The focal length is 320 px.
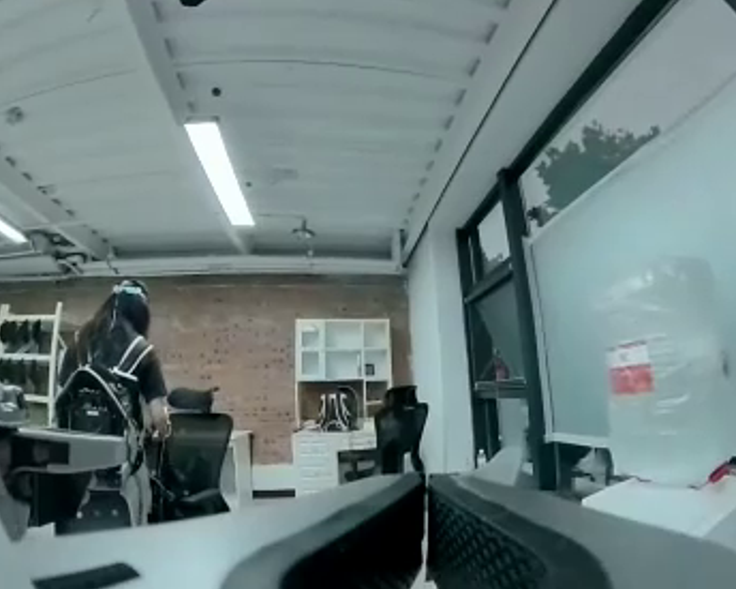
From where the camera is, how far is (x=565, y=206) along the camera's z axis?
1518mm

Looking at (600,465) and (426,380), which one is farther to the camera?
(426,380)

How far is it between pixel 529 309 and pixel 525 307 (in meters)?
0.030

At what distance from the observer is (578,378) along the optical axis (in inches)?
53.65

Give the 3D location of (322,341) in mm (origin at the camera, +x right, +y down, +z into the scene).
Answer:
(-488, 488, 3393)

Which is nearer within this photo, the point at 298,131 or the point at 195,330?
the point at 298,131

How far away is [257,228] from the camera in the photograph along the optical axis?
349.2 cm

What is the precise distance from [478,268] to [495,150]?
3.641 feet

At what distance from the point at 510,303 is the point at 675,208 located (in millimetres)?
1364

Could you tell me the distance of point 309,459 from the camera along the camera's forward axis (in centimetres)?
269.8

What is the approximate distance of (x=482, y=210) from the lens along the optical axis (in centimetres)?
256.6

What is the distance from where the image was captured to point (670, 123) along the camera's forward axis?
2.713ft

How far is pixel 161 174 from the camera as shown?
2.543 metres

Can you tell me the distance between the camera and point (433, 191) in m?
2.622

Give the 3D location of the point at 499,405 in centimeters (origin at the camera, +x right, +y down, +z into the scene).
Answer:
(103.3, 89.4, 232.7)

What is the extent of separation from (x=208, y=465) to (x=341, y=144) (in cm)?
228.8

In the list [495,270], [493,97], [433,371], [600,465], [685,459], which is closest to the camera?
[685,459]

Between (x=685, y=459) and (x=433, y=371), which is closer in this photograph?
(x=685, y=459)

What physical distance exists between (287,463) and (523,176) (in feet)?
11.430

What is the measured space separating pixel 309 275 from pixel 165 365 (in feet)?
6.385

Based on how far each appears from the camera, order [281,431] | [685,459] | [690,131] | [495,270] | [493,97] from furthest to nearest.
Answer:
[281,431] → [495,270] → [493,97] → [690,131] → [685,459]

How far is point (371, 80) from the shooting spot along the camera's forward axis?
5.841ft

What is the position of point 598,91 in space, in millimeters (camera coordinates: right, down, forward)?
(1097, -1059, 1216)
